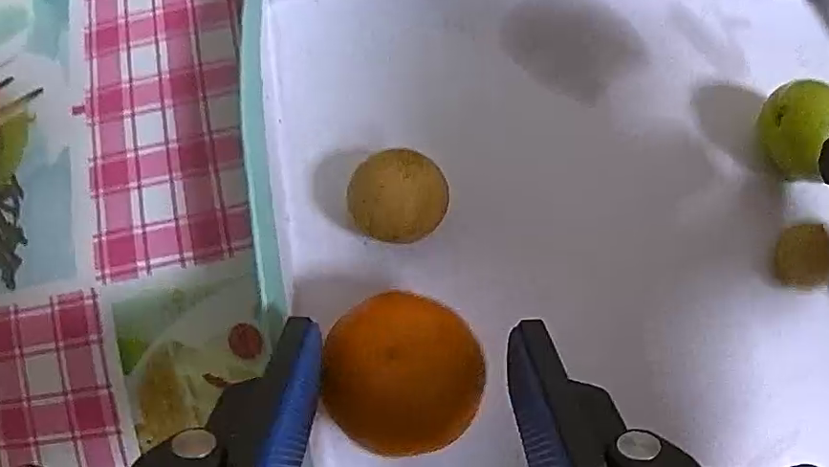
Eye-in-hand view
Which is nearer to bumping into the bottom border of the picture: the round orange at (403, 368) or the small tan round fruit at (399, 206)? Return JSON.
Answer: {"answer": "the round orange"}
Trimming the picture strip by strip from its bottom, does the round orange at (403, 368) survive longer than the small tan round fruit at (399, 206)? Return JSON.
Answer: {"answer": "no"}
